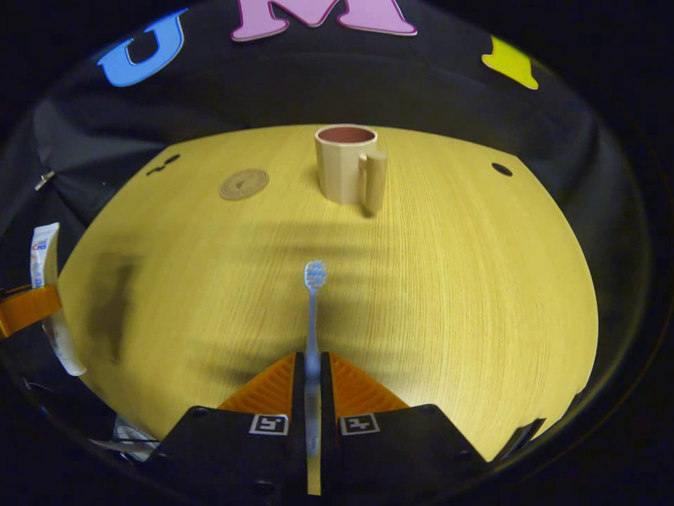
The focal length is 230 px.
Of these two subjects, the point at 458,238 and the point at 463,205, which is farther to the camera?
the point at 463,205

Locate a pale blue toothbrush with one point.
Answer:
(313,302)

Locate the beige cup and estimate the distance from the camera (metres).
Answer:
(345,169), 0.255 metres

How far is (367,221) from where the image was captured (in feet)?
0.910

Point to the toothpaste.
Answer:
(45, 277)

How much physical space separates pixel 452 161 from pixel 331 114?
30.4 centimetres

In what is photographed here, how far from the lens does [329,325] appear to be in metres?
0.198

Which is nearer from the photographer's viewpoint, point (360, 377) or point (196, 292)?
point (360, 377)

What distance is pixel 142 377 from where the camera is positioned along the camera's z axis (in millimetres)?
147

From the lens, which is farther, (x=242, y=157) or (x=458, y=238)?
(x=242, y=157)

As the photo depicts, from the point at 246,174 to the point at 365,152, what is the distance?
23.8 centimetres

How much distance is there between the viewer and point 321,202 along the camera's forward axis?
0.998 ft

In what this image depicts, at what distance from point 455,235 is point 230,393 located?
0.320 meters

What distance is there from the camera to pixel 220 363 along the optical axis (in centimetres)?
17.2

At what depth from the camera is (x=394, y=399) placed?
8.1 cm

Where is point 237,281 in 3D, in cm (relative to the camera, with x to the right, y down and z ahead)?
(-10.9, 3.6, 23.0)

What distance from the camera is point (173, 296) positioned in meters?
0.217

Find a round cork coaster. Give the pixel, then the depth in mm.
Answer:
[243, 183], 347 mm

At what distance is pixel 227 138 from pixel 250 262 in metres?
0.484

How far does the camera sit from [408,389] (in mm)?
157

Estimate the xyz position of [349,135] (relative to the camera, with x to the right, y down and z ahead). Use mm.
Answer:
(23, -183, 273)
